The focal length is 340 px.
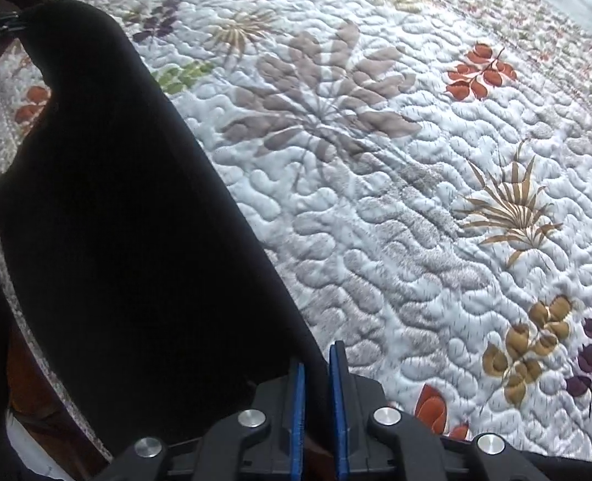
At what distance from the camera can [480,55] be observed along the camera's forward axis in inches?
10.37

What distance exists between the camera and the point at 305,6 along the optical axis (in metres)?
0.31

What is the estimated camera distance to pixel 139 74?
0.15 metres

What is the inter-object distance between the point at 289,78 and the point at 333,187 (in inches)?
4.68

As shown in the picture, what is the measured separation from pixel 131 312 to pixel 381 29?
35.3cm

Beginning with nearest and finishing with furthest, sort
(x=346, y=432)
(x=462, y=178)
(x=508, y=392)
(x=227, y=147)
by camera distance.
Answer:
(x=346, y=432) → (x=508, y=392) → (x=462, y=178) → (x=227, y=147)

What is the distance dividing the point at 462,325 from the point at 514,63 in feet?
0.88

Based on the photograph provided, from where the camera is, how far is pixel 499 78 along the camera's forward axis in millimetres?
254

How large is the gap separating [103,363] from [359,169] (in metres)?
0.28

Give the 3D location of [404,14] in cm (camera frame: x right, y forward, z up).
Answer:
(11.0, 29.0, 24.7)

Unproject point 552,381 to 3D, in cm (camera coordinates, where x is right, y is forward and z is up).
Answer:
(19.7, 18.7, -10.6)

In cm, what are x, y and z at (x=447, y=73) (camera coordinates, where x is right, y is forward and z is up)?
(13.7, 26.3, 15.9)

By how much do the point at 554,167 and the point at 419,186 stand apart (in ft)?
0.43

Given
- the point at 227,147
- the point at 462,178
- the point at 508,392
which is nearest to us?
the point at 508,392

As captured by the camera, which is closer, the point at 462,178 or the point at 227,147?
the point at 462,178

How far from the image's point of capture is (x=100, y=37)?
0.16m

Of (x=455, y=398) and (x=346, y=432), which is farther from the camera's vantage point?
(x=455, y=398)

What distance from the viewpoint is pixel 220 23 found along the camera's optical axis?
327mm

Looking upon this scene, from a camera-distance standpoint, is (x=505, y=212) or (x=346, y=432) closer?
(x=346, y=432)

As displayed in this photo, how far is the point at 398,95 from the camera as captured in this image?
26.5 centimetres

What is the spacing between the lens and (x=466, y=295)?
219mm

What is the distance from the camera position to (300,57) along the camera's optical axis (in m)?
0.29

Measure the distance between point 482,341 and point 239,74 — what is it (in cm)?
31.7
